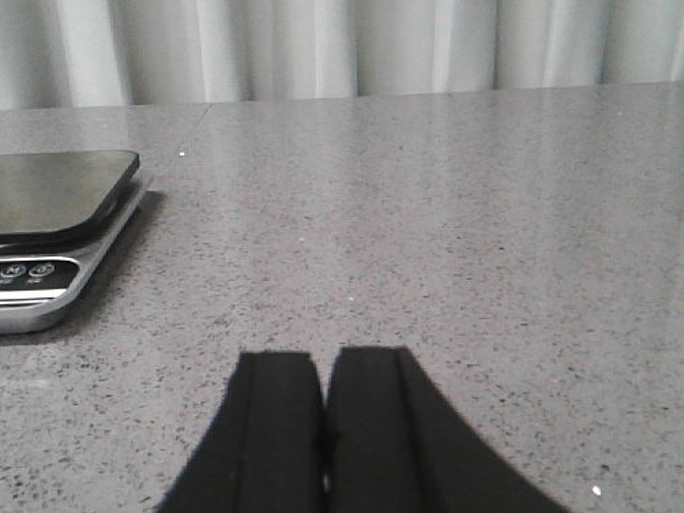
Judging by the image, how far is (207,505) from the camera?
7.6 cm

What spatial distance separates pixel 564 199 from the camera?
467 mm

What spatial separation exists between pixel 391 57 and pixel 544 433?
596 millimetres

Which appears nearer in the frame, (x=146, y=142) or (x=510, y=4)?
(x=146, y=142)

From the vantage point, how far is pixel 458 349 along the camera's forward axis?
308 mm

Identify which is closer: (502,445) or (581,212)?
(502,445)

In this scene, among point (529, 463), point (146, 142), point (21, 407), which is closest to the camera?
point (529, 463)

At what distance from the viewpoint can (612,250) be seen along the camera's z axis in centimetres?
39.6

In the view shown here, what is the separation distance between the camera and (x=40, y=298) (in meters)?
0.314

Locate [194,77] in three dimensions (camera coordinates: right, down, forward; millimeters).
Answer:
(-176, -213, 780)

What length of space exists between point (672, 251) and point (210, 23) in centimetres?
55.1

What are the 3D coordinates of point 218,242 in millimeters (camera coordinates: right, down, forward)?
(-78, -9, 418)

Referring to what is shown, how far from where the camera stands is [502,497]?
0.252 ft

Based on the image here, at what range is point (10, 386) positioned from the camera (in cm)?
28.9

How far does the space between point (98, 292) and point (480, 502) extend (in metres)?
0.321

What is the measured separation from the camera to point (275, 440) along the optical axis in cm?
8.8

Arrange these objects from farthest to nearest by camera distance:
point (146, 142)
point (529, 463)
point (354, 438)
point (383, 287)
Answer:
point (146, 142) > point (383, 287) > point (529, 463) > point (354, 438)

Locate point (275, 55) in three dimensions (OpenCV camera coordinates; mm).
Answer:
(-78, -236, 775)

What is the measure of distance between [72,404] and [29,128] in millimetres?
505

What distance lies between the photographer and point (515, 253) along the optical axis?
0.395m

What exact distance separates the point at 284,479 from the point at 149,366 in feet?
0.766

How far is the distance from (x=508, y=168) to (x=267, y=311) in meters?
0.270

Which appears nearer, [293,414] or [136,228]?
[293,414]
